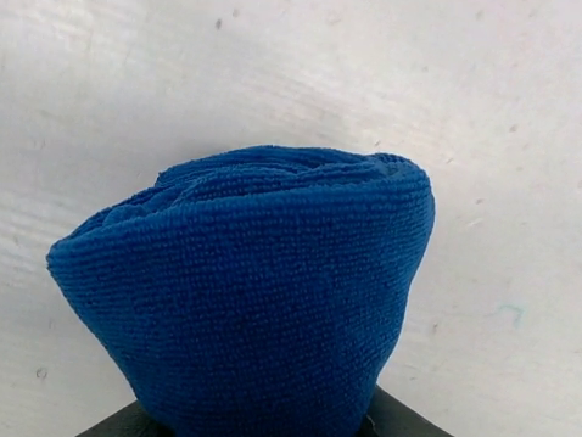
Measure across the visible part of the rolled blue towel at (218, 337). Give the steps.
Physical span ≈ 6.4 cm
Endpoints: (66, 297), (376, 380)
Span in the image = sqrt((376 - 66)^2 + (380 - 297)^2) = 321 px
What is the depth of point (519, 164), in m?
0.192
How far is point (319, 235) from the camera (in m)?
0.081
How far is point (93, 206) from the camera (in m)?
0.168
